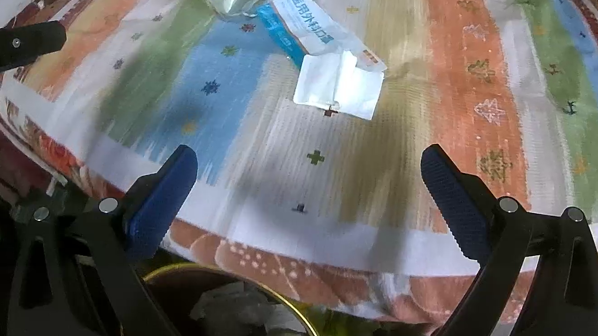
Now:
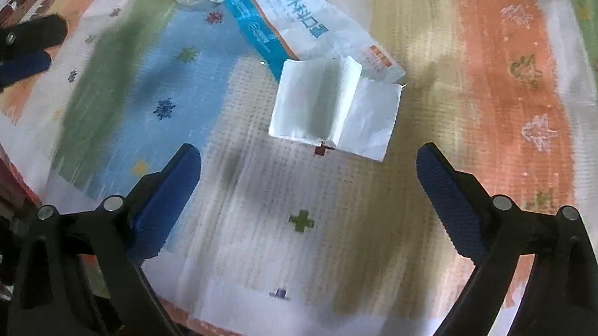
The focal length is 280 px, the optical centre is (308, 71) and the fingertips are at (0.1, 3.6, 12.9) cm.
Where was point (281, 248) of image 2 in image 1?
[301, 176]
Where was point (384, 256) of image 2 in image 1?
[374, 180]
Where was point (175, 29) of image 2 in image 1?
[216, 33]
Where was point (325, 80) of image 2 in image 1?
[332, 67]
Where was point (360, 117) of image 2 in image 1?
[355, 92]
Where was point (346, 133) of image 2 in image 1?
[345, 101]
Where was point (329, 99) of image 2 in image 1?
[334, 80]
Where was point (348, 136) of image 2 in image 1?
[347, 104]
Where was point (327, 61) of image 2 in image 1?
[334, 55]
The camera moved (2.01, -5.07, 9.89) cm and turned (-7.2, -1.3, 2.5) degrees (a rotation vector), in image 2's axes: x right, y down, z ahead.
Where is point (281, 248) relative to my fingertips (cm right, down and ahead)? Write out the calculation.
Match in image 1: (301, 176)
Lens distortion: too large to triangulate
Estimated depth ≈ 15.4 cm
Right of the camera ≈ -1.7 cm
Down from the camera ≈ 11.5 cm
Offset = (right, down, depth) - fingertips = (-1.7, 11.5, 15.4) - (0.1, 3.6, 12.9) = (-1.8, 7.9, 2.5) cm
Between the fingers? no
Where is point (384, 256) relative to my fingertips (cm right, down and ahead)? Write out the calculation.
Match in image 1: (374, 180)
Lens distortion: too large to triangulate
Estimated depth ≈ 14.3 cm
Right of the camera ≈ 4.8 cm
Down from the camera ≈ 11.7 cm
Offset = (right, down, depth) - fingertips = (4.8, 11.7, 14.3) - (0.1, 3.6, 12.9) = (4.7, 8.1, 1.4) cm
Between the fingers? no
